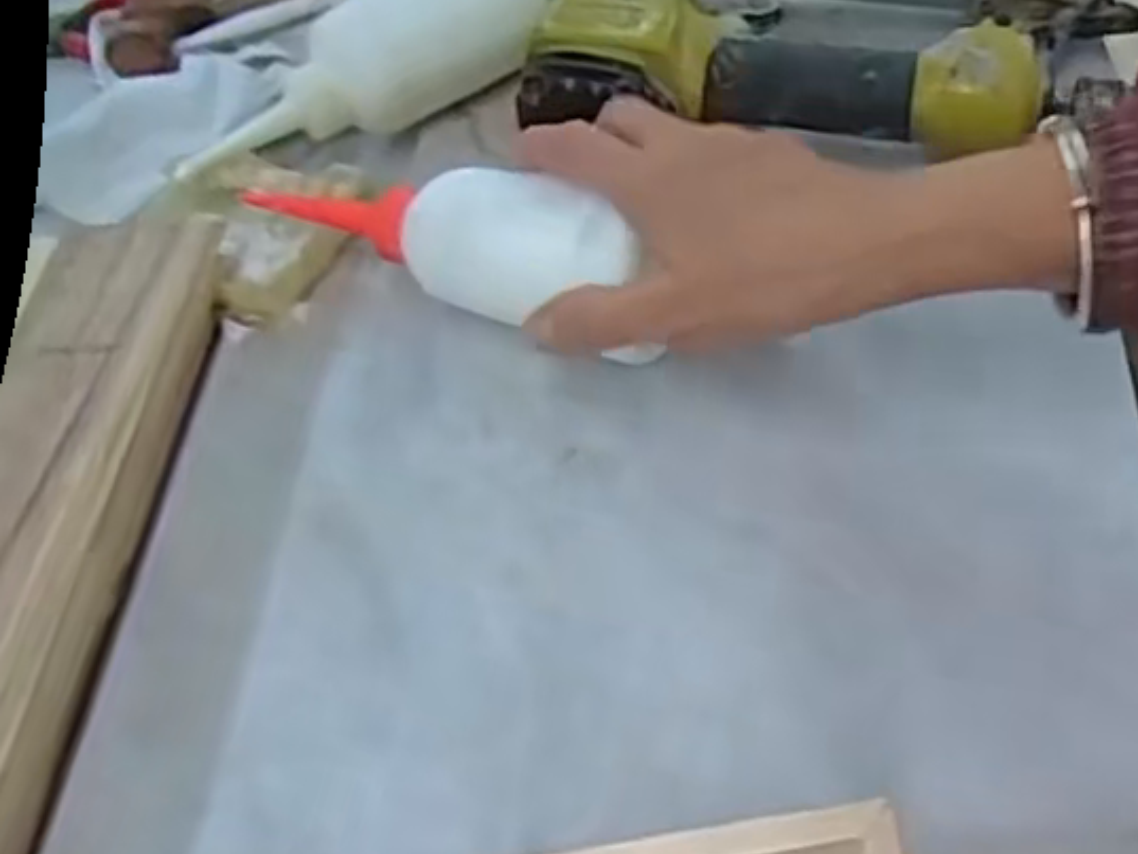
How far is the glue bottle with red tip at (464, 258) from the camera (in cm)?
45.6
